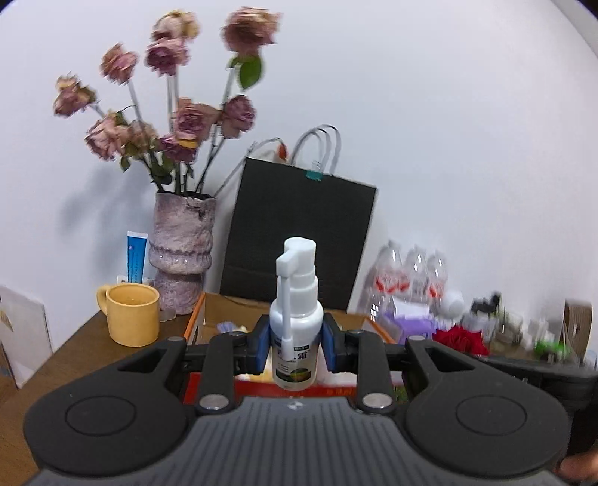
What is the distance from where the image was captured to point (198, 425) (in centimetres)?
4.9

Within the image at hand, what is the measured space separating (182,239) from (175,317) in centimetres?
16.0

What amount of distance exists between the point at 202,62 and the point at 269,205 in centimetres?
39.9

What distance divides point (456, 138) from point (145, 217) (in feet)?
2.676

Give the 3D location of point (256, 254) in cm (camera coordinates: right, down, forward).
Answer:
(-7.4, 0.4, 50.7)

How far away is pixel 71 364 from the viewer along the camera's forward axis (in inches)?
11.01

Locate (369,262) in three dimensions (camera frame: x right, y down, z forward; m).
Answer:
(0.176, 0.025, 0.664)

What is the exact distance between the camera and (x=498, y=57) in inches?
22.42

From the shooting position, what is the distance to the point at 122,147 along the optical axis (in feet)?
1.150

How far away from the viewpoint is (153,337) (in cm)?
40.9

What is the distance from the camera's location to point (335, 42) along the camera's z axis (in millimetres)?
538

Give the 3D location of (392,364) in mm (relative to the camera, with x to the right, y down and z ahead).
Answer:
(36, 42, 93)

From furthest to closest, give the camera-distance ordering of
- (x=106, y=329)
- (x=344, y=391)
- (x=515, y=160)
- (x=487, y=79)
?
1. (x=515, y=160)
2. (x=487, y=79)
3. (x=106, y=329)
4. (x=344, y=391)

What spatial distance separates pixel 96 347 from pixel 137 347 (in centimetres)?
7.3

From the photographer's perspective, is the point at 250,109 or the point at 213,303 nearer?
the point at 250,109

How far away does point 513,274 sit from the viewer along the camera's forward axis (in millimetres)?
736

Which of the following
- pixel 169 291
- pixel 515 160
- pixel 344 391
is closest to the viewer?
pixel 344 391

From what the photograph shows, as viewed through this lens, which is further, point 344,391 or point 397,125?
point 397,125

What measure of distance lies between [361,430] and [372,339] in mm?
51

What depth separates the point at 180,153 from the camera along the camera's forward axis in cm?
38.4

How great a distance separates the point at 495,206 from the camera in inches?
26.54

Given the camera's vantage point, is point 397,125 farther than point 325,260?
Yes

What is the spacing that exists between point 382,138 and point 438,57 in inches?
13.33
